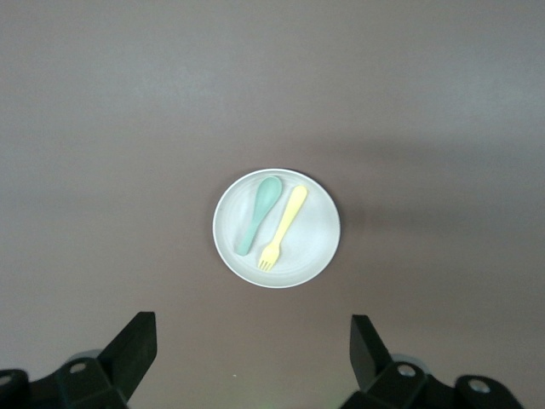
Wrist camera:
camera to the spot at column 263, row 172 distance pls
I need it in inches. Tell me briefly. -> It's roughly 20.2 inches from the lens.
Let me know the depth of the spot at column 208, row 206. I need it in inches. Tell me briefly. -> Its depth is about 21.1 inches.
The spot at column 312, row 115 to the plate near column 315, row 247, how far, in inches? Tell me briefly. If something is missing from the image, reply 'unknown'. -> Roughly 8.2 inches.
